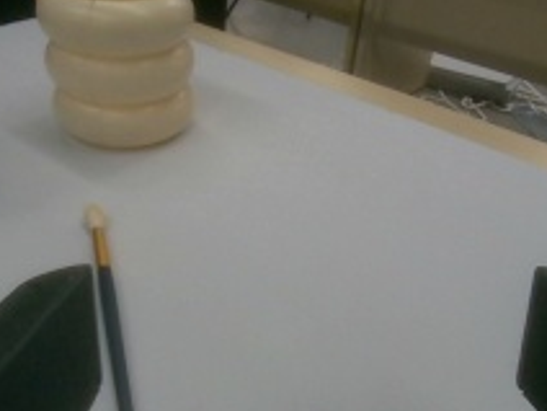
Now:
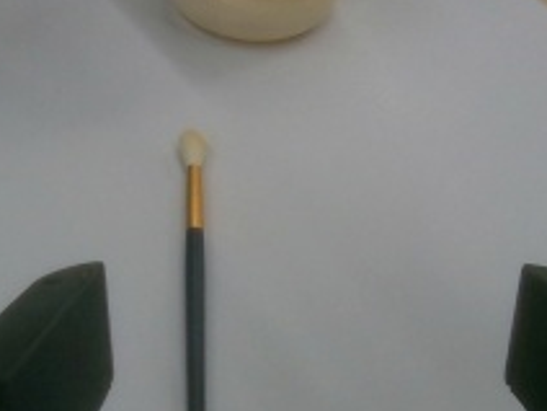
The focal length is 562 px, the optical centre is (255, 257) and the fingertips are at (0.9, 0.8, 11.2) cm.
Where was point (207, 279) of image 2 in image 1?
[120, 304]
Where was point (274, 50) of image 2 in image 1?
[153, 151]
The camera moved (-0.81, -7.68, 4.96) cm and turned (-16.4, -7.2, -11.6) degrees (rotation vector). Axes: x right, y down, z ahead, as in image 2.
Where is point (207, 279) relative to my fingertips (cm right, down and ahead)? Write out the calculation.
Same point in image 1: (120, 304)
Lens distortion: small
Without the rotation = (120, 304) rotated by (16.4, 7.2, 11.6) degrees = (200, 122)
Disparity in y = 122 - 279 = -157 px
Pixels from centre = 122 - 257 = -135 px
Depth = (focal length × move down - pixels from centre × move ahead) / disparity = (562 × (-7.68) - (-135) × 4.96) / (-157) = (-4316.16 - (-669.6)) / (-157) = -3646.56 / (-157) = 23.2 cm
Right of the camera = (x - centre x) × depth / focal length = (207 - 255) × 23.2 / 562 = -2.0 cm
Down from the camera = (y - centre y) × depth / focal length = (279 - 257) × 23.2 / 562 = 0.9 cm
Offset = (right, down, depth) - fingertips = (-2.0, 0.9, 23.2) - (0.9, 0.8, 11.2) = (-2.9, 0.1, 12.0) cm
Is that point where the fingertips would close? no
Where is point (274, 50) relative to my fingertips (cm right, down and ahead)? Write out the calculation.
Same point in image 1: (153, 151)
Lens distortion: small
Without the rotation = (153, 151) rotated by (16.4, 7.2, 11.6) degrees = (261, -40)
Disparity in y = -40 - 50 = -90 px
Pixels from centre = -40 - 257 = -297 px
Depth = (focal length × move down - pixels from centre × move ahead) / disparity = (562 × (-7.68) - (-297) × 4.96) / (-90) = (-4316.16 - (-1473.12)) / (-90) = -2843.04 / (-90) = 31.6 cm
Right of the camera = (x - centre x) × depth / focal length = (274 - 255) × 31.6 / 562 = 1.1 cm
Down from the camera = (y - centre y) × depth / focal length = (50 - 257) × 31.6 / 562 = -11.6 cm
Offset = (right, down, depth) - fingertips = (1.1, -11.6, 31.6) - (0.9, 0.8, 11.2) = (0.2, -12.4, 20.4) cm
Is that point where the fingertips would close? no
